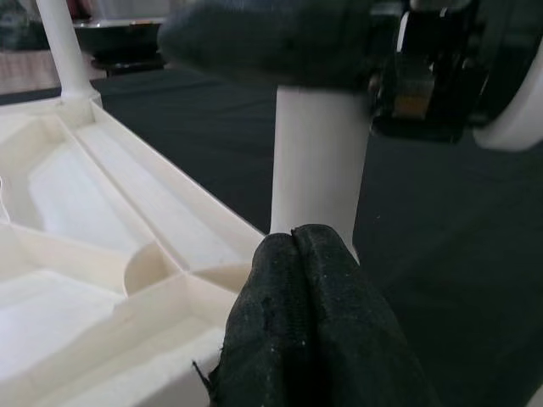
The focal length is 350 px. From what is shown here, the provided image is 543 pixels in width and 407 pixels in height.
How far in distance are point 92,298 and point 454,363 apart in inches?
6.75

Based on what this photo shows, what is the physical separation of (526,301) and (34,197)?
0.322 metres

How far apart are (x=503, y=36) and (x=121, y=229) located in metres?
0.205

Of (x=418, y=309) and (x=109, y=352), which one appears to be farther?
(x=418, y=309)

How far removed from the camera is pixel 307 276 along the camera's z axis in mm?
71

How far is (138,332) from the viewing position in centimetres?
13.4

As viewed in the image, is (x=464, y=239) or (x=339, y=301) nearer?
(x=339, y=301)

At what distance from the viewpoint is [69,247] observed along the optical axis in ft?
0.557

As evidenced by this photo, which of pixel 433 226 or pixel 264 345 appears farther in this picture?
pixel 433 226

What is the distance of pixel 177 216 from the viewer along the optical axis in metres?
0.218

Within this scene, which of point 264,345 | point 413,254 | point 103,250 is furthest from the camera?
point 413,254

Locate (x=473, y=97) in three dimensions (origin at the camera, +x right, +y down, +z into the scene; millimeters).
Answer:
(68, -36, 117)

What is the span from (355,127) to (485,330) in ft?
0.432

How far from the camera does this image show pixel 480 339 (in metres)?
0.170

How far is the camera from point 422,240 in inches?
9.50

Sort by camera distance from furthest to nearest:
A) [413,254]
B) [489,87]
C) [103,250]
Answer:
[413,254]
[103,250]
[489,87]

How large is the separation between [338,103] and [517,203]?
254 mm

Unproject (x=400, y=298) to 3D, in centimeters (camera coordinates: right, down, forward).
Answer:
(7.1, 5.4, 19.4)

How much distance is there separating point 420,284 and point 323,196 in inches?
4.26

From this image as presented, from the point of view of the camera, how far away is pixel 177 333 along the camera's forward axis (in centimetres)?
13.7

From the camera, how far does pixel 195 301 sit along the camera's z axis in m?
0.141

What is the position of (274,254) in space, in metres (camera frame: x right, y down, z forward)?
(0.000, 0.012, 0.077)

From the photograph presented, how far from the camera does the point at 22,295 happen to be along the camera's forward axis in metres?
0.170
